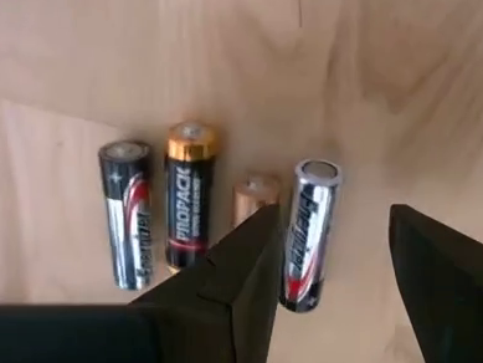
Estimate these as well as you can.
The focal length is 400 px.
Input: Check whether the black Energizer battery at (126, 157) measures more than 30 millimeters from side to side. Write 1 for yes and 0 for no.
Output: 0
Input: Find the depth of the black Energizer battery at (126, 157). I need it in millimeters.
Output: 111 millimeters.
